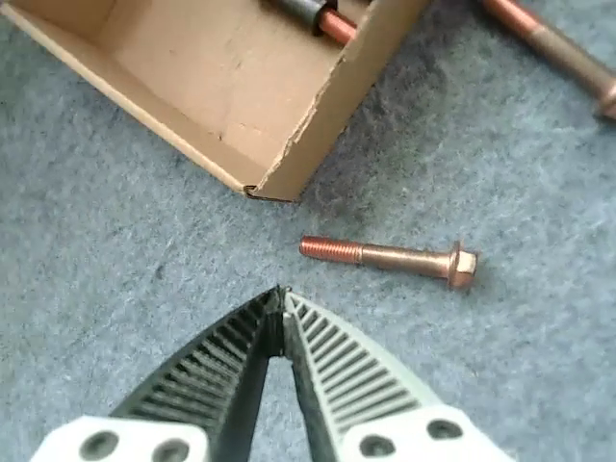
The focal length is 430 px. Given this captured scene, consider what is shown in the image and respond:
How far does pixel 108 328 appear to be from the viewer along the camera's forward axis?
243 mm

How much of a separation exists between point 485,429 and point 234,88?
0.19 meters

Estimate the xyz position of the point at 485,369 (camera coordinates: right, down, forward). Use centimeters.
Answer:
(7.2, 5.6, 17.7)

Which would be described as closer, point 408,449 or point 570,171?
point 408,449

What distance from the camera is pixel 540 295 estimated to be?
6.67 inches

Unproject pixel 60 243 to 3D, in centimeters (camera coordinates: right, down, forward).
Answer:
(-14.4, 0.7, 25.5)

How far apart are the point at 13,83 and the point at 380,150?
0.23 m

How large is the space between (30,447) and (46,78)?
224 mm

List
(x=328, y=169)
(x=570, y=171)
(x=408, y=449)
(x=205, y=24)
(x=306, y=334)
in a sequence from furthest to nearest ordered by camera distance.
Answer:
(x=205, y=24) → (x=328, y=169) → (x=570, y=171) → (x=306, y=334) → (x=408, y=449)

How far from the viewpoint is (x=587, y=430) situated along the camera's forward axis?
0.17 metres

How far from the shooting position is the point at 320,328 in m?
0.11

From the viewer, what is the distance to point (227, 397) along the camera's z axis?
3.40 inches

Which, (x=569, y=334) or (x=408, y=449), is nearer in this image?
(x=408, y=449)

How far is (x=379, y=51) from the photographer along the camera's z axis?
173mm

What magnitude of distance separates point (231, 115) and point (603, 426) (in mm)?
204

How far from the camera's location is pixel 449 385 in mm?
181

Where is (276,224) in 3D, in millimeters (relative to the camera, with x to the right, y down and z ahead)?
(-15, -3, 208)

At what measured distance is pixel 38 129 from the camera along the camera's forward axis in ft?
0.85

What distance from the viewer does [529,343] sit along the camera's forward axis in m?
0.17

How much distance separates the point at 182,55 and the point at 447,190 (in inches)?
5.83

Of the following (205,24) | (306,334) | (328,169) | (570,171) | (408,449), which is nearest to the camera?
(408,449)

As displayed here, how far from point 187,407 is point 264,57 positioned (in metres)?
0.17

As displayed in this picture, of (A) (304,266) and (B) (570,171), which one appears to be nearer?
(B) (570,171)
